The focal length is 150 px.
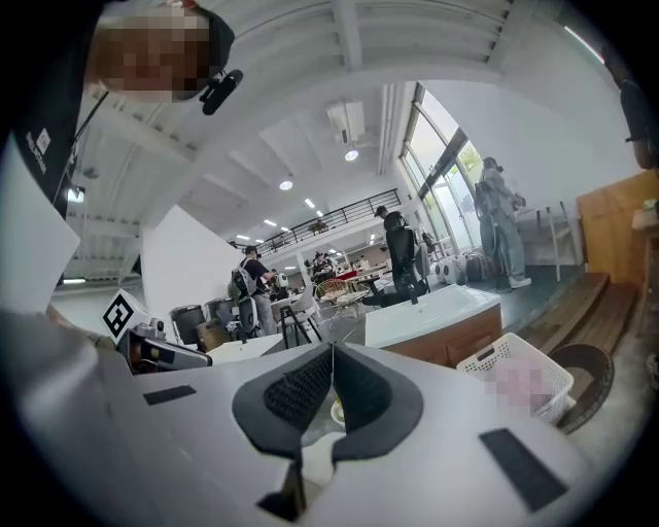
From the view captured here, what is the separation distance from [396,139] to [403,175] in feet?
4.834

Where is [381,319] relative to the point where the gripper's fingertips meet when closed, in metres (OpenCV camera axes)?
(0.281, 0.275, 0.726)

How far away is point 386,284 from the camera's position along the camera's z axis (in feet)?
5.370

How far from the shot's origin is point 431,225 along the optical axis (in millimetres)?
5188

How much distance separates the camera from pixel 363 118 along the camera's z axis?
3.872 meters

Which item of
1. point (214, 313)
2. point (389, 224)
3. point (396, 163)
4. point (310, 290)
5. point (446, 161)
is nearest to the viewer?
point (389, 224)

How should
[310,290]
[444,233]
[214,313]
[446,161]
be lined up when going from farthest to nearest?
[444,233]
[446,161]
[214,313]
[310,290]

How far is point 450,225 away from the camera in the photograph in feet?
13.828

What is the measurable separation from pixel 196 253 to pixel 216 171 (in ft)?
9.701

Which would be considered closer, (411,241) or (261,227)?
(411,241)

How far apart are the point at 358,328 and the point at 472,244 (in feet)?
13.209

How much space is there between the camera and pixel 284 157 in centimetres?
463.9

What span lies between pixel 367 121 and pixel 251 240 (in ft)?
22.846

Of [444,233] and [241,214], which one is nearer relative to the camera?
[444,233]

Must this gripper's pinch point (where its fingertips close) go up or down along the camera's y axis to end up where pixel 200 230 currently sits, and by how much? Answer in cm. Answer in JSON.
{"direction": "up", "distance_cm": 93.9}

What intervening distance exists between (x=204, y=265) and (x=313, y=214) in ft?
16.587

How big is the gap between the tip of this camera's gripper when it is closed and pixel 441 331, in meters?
0.674

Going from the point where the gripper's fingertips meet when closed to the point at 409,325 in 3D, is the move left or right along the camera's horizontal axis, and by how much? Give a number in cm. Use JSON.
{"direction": "right", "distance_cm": 35.6}

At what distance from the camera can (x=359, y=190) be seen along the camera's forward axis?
6.359 meters

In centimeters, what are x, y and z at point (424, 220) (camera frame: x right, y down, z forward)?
(342.4, -154.4, 523.8)

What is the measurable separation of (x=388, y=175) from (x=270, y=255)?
256.74 inches

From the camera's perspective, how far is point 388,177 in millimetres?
6151

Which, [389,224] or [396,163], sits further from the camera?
[396,163]

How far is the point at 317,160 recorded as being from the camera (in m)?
5.219

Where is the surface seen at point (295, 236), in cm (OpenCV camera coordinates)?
(-175.1, -117.9, 694.1)

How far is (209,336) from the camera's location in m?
2.130

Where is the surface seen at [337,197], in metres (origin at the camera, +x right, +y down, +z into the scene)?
(0.173, -2.842, 6.503)
